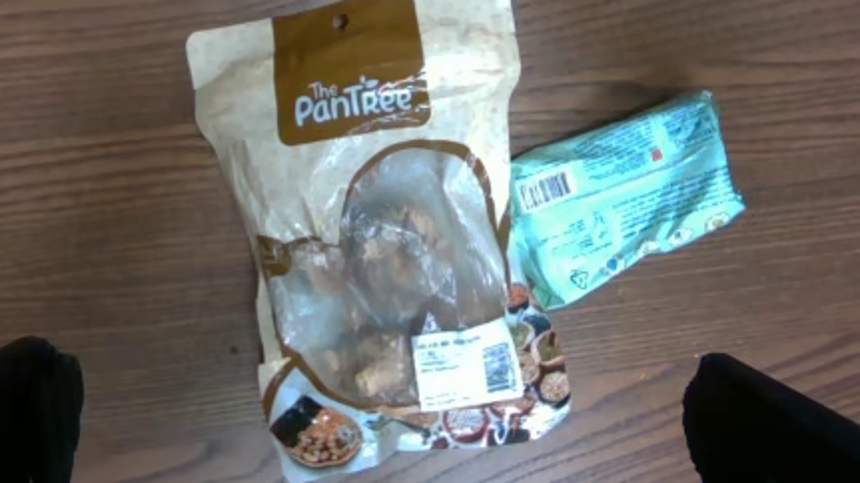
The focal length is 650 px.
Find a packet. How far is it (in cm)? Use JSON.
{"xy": [352, 90], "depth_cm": 29.0}
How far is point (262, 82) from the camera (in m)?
0.300
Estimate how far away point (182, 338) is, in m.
0.325
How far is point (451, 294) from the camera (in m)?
0.303
